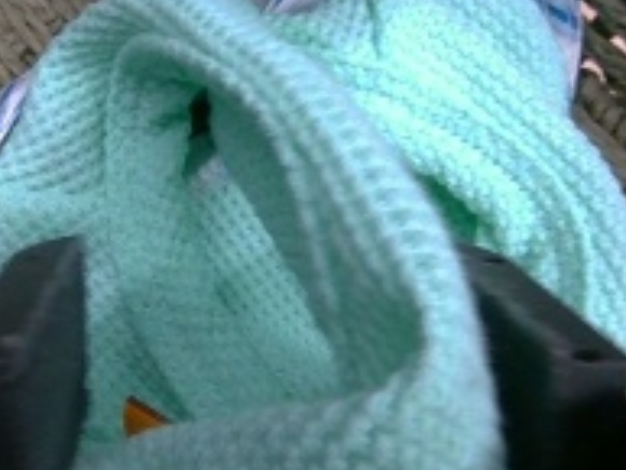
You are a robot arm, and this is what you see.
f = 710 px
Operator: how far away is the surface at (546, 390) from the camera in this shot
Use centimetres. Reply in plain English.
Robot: The surface at (546, 390) lies at roughly 8 centimetres from the camera.
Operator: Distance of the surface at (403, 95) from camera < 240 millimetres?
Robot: yes
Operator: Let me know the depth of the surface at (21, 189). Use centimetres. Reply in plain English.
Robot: In camera coordinates, the surface at (21, 189) has a depth of 10 centimetres.
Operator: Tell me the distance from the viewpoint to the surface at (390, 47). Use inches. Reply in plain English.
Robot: Relative to the camera, the surface at (390, 47) sits at a depth of 4 inches.
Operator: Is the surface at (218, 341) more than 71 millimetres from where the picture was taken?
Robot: yes
